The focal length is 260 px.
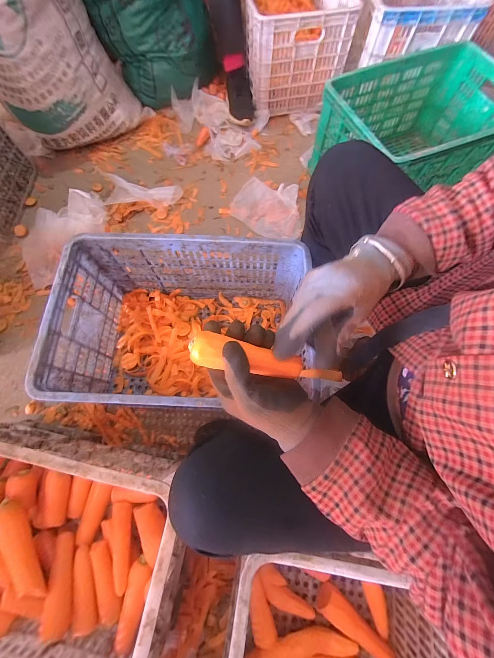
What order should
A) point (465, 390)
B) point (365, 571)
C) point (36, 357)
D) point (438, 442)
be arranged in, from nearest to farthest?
point (465, 390)
point (438, 442)
point (365, 571)
point (36, 357)

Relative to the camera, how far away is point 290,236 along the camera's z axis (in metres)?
0.868

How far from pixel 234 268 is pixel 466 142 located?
64.4 centimetres

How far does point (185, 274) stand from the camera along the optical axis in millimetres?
678

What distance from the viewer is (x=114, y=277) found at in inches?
27.50

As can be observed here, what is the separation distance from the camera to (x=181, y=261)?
2.049 ft

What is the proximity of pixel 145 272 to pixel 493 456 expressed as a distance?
0.694 metres

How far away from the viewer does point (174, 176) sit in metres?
0.952

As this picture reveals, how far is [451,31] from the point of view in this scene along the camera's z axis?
2.690ft

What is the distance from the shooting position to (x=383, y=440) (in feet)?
0.890

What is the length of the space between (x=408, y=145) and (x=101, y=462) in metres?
1.361

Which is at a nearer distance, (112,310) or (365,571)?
(365,571)

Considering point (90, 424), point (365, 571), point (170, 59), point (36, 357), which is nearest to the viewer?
point (365, 571)

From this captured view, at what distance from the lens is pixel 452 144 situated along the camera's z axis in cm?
63.1

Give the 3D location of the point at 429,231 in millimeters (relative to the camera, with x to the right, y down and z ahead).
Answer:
(190, -102, 273)

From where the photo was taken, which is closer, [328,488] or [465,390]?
[465,390]

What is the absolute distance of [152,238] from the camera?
0.555 meters

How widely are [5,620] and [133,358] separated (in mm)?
516

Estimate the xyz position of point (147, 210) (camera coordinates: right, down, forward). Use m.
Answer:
(-0.337, -0.403, 0.893)

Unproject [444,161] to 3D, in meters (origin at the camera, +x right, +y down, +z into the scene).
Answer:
(0.530, -0.451, 0.708)

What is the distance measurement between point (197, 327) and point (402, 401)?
0.536 metres

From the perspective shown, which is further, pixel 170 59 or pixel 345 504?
pixel 170 59

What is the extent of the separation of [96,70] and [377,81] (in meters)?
0.888
